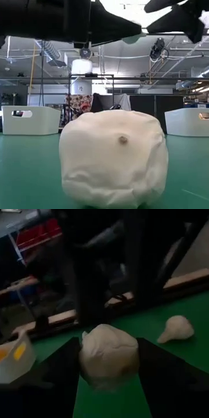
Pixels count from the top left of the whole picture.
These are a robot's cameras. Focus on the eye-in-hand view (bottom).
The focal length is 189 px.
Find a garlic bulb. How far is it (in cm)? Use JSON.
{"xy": [108, 353], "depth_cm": 9.5}
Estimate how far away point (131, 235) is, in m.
0.12
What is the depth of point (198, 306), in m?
0.44
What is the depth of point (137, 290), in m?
0.11
